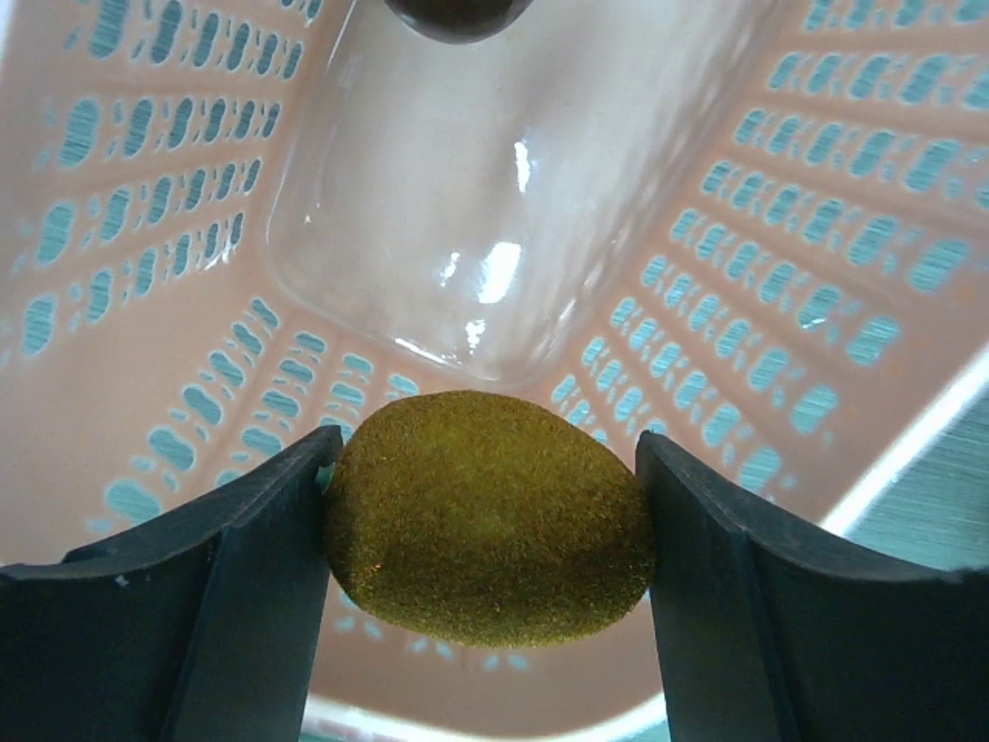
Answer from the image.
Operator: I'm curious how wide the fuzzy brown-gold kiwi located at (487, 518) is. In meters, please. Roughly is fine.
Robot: 0.06 meters
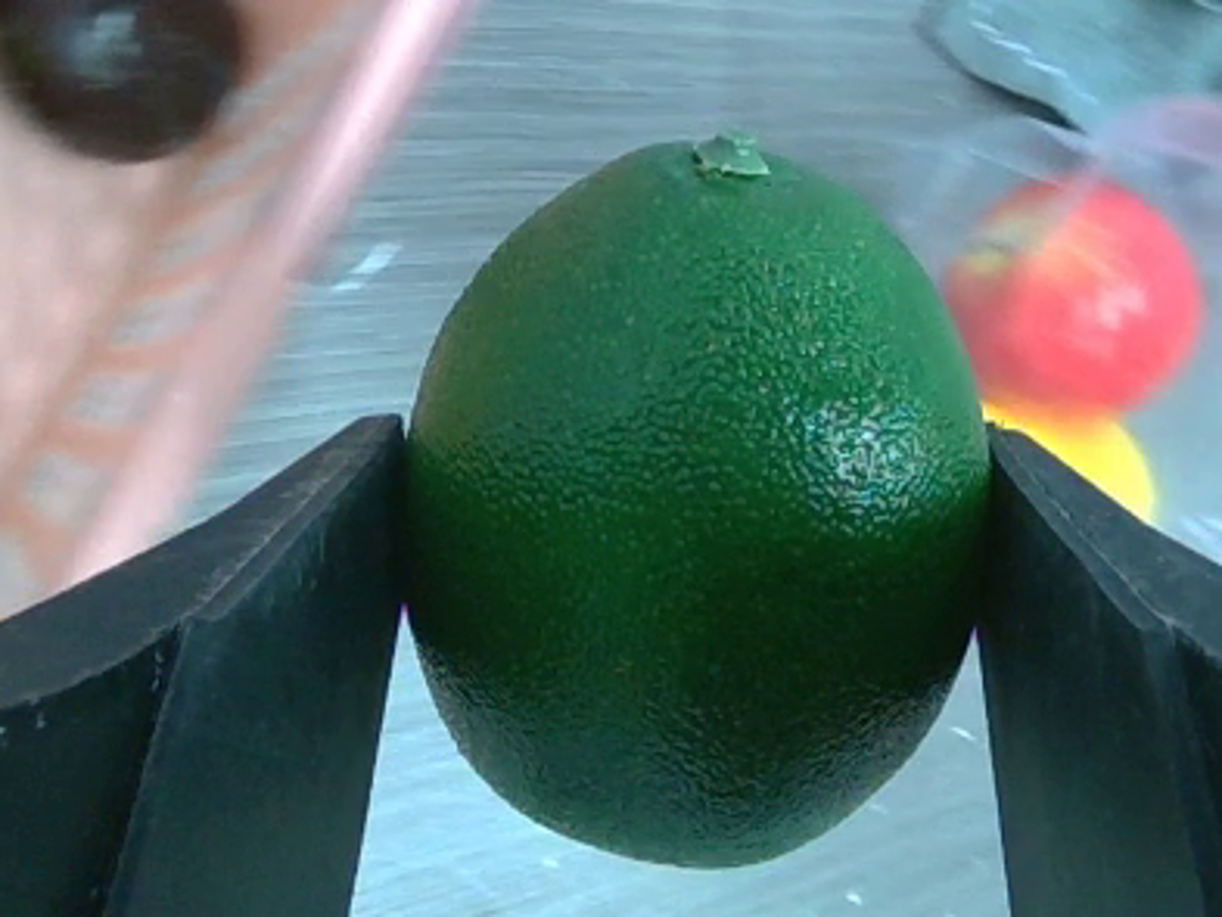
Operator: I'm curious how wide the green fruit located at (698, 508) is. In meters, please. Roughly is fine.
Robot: 0.06 meters
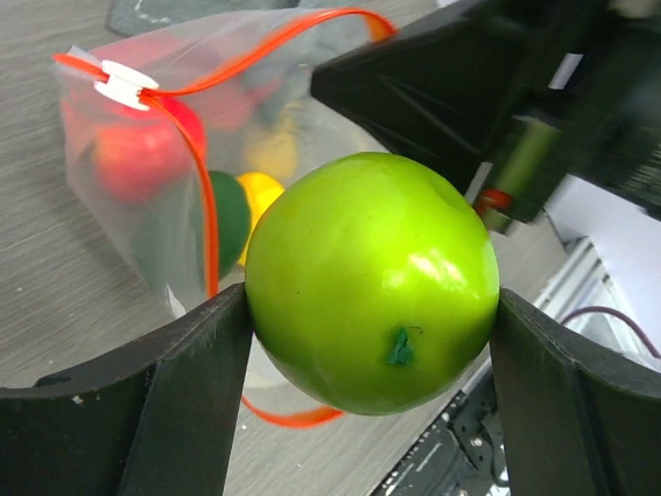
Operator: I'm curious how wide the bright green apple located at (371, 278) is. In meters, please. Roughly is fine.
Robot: 0.07 meters
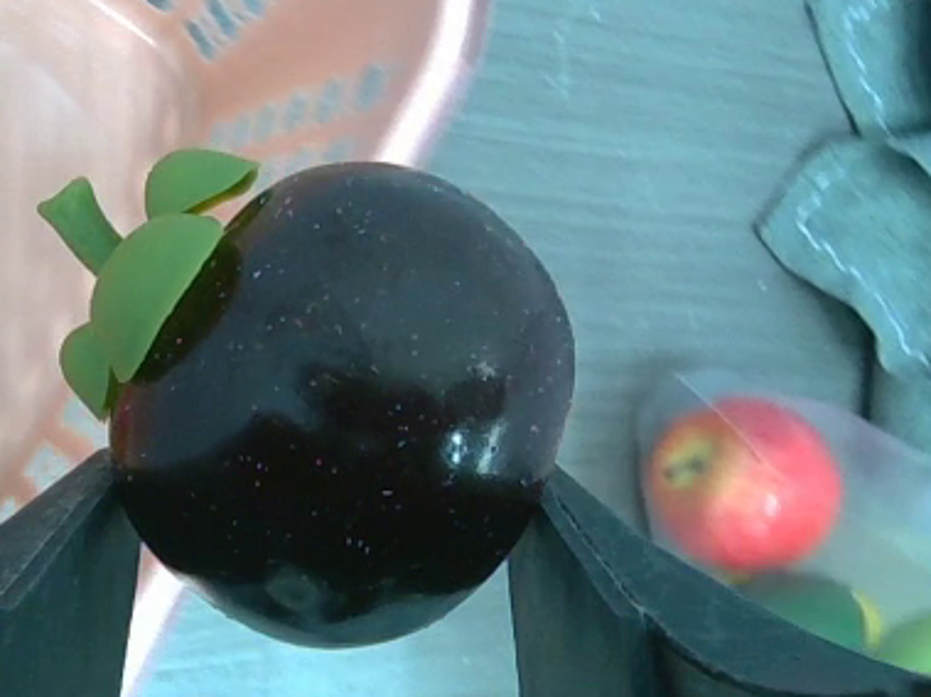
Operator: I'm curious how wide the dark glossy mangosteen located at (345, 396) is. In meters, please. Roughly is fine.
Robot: 0.06 meters
